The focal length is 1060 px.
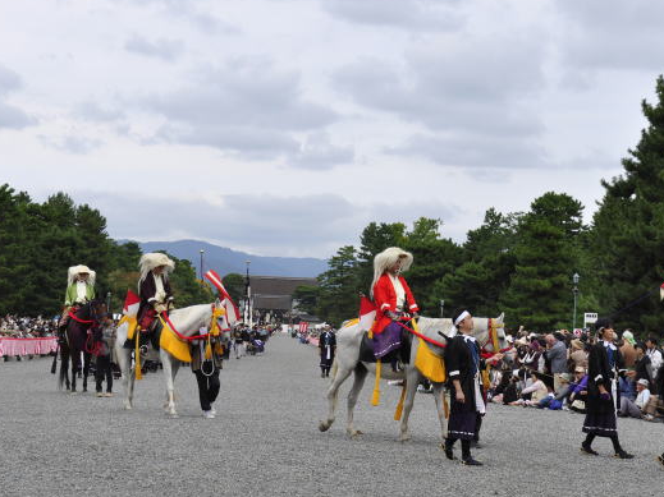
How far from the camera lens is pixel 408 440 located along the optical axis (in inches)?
616

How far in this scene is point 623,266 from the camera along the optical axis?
4308cm

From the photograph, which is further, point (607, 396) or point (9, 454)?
point (607, 396)

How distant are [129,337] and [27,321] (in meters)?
38.6

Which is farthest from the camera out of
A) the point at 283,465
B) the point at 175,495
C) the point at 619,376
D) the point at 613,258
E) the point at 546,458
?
the point at 613,258

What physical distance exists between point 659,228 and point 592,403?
25.4m

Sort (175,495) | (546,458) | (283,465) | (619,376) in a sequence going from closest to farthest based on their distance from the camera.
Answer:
(175,495) < (283,465) < (546,458) < (619,376)

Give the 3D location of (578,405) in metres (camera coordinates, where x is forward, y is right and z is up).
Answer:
(24.60, 5.75, -3.67)

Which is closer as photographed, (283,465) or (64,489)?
(64,489)

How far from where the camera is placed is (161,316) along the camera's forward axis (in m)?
18.9

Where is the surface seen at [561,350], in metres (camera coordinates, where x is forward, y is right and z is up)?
(26.54, 5.76, -2.57)

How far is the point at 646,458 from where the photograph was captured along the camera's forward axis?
15.0m

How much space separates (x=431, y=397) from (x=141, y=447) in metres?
16.5

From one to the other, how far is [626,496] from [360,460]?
3.34 meters

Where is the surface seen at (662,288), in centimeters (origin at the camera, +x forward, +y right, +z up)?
(1182, 371, -45)

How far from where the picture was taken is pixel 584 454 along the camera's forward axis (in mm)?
15153

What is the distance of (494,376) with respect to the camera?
30225mm

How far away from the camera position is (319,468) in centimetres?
1201

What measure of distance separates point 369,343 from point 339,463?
358 cm

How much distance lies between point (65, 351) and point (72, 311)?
4.02 ft

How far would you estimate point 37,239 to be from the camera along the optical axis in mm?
79785

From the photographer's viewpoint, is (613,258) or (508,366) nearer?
(508,366)

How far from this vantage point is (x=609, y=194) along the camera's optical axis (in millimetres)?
55187
